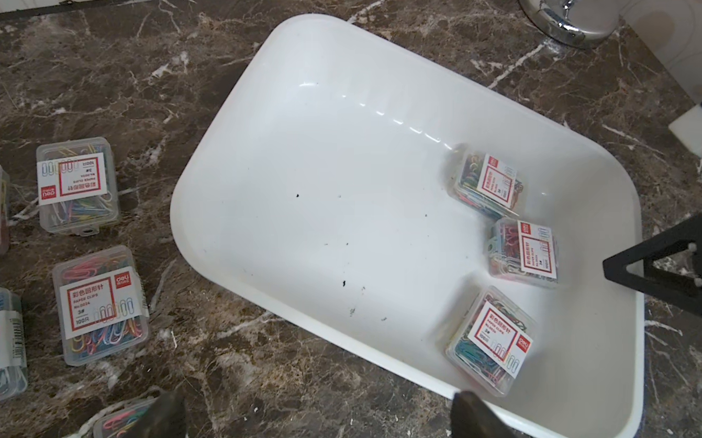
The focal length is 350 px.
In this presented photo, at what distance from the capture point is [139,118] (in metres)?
0.311

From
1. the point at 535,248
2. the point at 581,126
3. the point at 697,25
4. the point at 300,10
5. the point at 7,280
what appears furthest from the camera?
the point at 697,25

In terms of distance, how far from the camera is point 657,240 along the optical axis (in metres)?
0.273

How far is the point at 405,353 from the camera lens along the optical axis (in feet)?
0.979

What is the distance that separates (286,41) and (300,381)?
10.63 inches

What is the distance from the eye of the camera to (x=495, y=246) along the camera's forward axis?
0.345m

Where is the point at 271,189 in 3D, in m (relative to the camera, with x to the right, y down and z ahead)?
(-0.074, -0.025, 0.315)

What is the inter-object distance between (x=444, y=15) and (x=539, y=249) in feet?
1.015

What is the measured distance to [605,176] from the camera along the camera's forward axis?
0.346 m

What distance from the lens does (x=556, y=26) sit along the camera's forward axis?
49.9 cm

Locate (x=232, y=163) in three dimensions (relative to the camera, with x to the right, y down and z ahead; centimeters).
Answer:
(-10.1, -4.4, 28.7)

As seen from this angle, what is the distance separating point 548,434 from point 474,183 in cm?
19.5

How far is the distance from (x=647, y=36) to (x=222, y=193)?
0.721m

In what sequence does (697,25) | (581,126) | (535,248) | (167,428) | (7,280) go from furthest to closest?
(697,25) > (581,126) > (535,248) > (7,280) > (167,428)

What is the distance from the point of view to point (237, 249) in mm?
289

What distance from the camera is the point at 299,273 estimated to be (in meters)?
0.298

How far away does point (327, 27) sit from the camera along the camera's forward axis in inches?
12.54

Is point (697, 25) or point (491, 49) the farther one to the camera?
point (697, 25)

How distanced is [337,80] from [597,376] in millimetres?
322

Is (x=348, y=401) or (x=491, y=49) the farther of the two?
(x=491, y=49)

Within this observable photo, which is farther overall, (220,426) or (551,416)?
(551,416)

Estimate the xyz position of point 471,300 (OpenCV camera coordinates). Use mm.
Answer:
(106, 69, 332)

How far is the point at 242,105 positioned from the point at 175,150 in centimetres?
8.9
